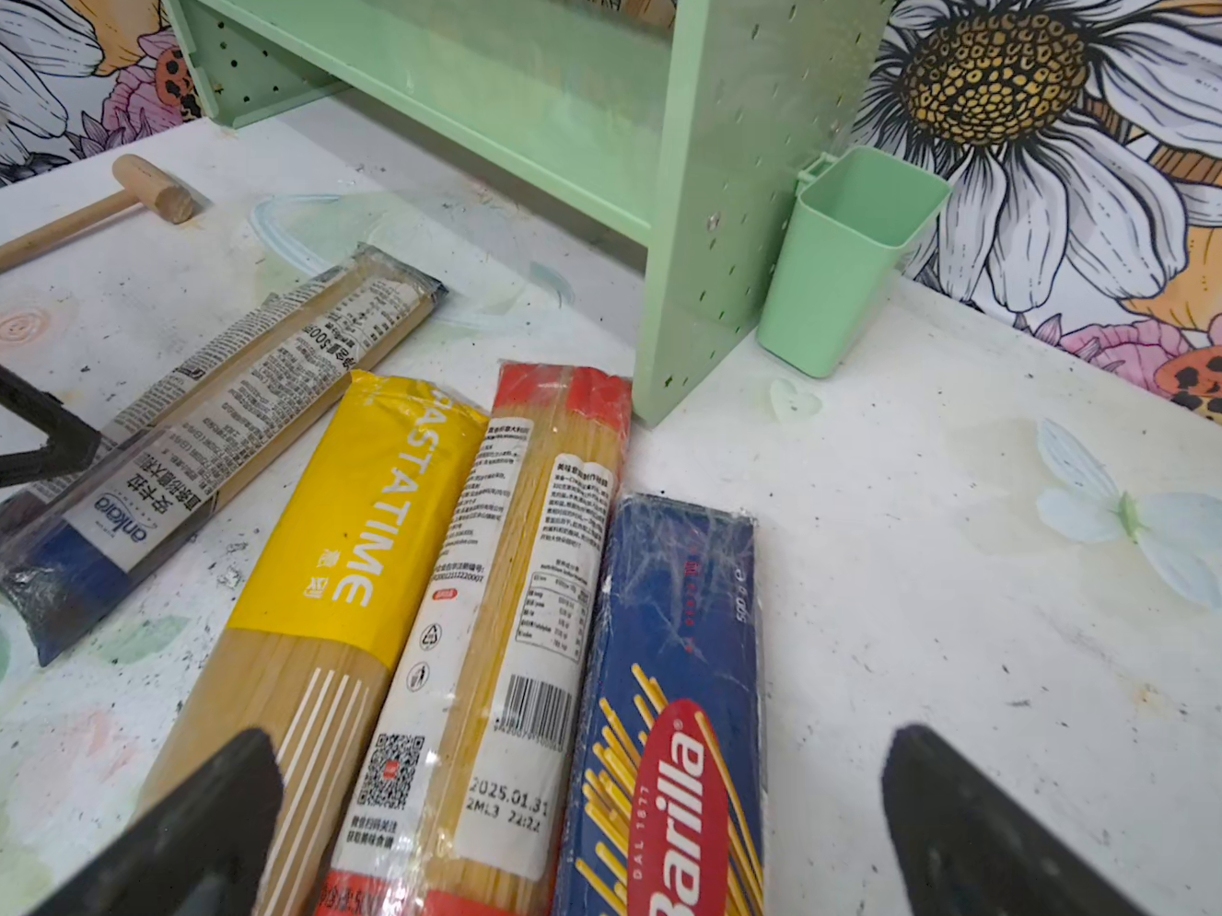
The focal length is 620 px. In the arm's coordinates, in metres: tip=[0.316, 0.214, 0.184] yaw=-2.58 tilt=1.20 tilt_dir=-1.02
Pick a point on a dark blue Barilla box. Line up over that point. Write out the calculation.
Dark blue Barilla box: pixel (671, 685)
Going straight down, the gripper lands at: (562, 891)
Gap right in the image ≈ 0.041 m
Gap up in the image ≈ 0.058 m
Image right, in the arm's axes = (cos(yaw), sin(yaw)) = (cos(-2.58), sin(-2.58)) = (-0.846, -0.533)
Image up, in the arm's axes = (-sin(yaw), cos(yaw)) = (0.533, -0.846)
Move = gap right × image right + gap up × image up = 0.041 × (-0.846, -0.533) + 0.058 × (0.533, -0.846) = (-0.004, -0.071) m
Target = tip + move = (0.316, 0.214) + (-0.004, -0.071) = (0.312, 0.143) m
Distance to move = √((-0.004)² + (-0.071)²) = 0.071 m
Lined up before moving (within 0.02 m)? 0.071 ≥ 0.02, so no
